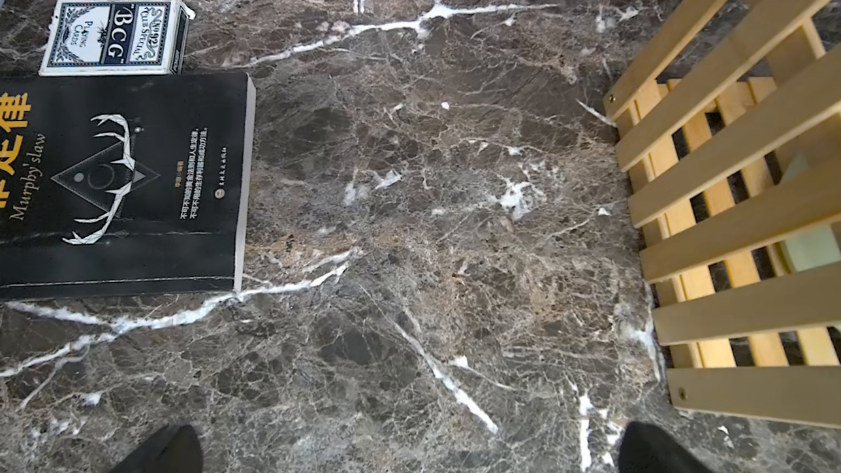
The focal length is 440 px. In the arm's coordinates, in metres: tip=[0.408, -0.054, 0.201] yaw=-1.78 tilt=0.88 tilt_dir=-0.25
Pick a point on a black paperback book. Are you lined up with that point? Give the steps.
Black paperback book: pixel (78, 189)
Going straight down, the gripper lands at: (391, 414)
Gap right in the picture ≈ -0.208 m
Gap up in the picture ≈ 0.126 m
Picture right, in the arm's axes = (cos(yaw), sin(yaw)) = (cos(-1.78), sin(-1.78)) = (-0.208, -0.978)
Picture up, in the arm's axes = (-sin(yaw), cos(yaw)) = (0.978, -0.208)
Move = gap right × picture right + gap up × picture up = -0.208 × (-0.208, -0.978) + 0.126 × (0.978, -0.208) = (0.166, 0.177) m
Goal = tip + move = (0.408, -0.054) + (0.166, 0.177) = (0.574, 0.123) m
Distance to move = √(0.166² + 0.177²) = 0.243 m
Lined up (within 0.02 m)? 0.243 ≥ 0.02, so no
